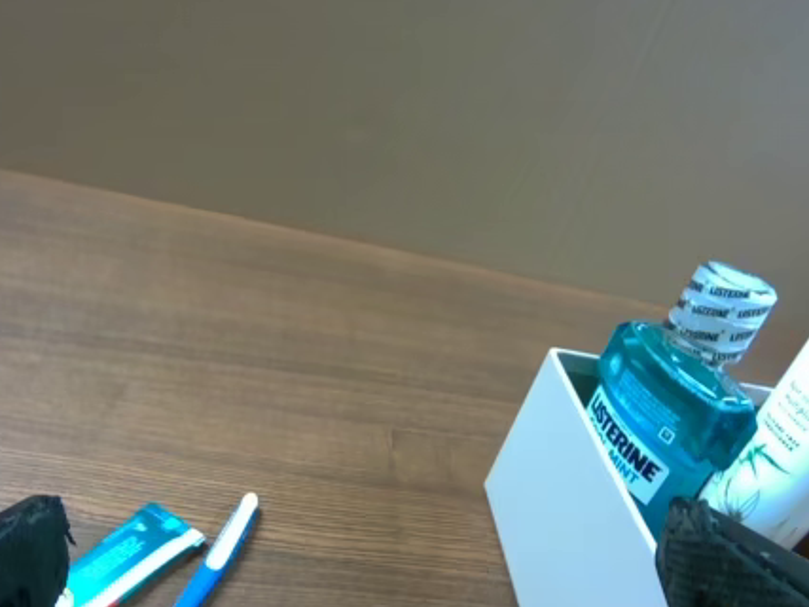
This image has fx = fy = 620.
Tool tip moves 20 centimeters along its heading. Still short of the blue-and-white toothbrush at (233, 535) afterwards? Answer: no
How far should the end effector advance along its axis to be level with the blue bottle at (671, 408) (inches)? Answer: Approximately 5.5 inches.
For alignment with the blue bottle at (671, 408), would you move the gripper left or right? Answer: Going by the photo, right.
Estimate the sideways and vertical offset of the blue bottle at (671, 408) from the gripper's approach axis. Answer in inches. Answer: Move 5.0 inches to the right and 3.0 inches down.
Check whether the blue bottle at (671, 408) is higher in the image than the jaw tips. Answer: Yes.
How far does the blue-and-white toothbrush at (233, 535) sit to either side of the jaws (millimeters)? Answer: From here, 60 millimeters to the left.
